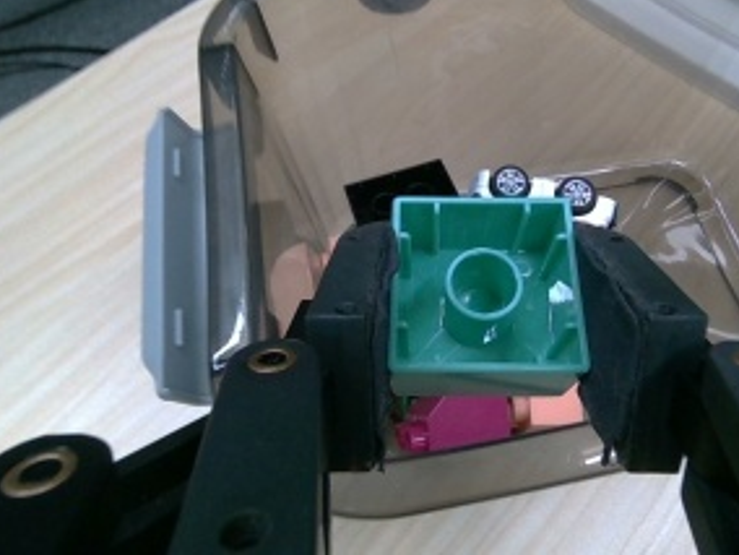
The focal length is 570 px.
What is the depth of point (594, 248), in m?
0.094
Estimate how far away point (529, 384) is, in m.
0.092
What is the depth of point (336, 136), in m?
0.242
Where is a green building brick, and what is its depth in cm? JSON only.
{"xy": [482, 293], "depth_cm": 10.4}
